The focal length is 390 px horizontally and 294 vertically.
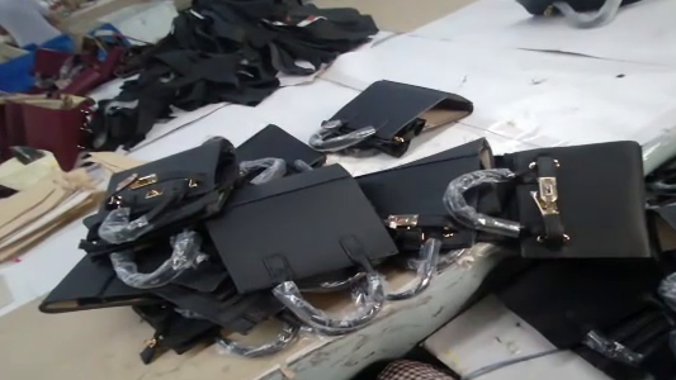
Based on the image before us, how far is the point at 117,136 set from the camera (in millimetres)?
1216

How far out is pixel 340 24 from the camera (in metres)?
1.343

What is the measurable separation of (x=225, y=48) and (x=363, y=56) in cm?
41.5

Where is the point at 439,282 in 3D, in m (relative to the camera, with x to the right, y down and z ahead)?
(0.120, 0.142, 0.434)

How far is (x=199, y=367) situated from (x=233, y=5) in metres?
1.322

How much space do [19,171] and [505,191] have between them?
1.070m

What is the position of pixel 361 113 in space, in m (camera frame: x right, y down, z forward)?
(0.052, -0.173, 0.804)

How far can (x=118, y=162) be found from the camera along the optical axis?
1061 millimetres

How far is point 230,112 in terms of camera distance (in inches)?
45.21

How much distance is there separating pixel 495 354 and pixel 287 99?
91.2 cm

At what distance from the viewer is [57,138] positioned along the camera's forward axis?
1.139 metres

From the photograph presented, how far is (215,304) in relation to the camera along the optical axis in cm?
43.8

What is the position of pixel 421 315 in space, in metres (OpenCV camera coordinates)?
(0.107, 0.211, 0.463)

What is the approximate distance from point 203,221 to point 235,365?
22.6cm

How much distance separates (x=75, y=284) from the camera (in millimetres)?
523

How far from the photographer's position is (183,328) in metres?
0.480

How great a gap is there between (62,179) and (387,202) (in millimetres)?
804

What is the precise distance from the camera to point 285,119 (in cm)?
95.4
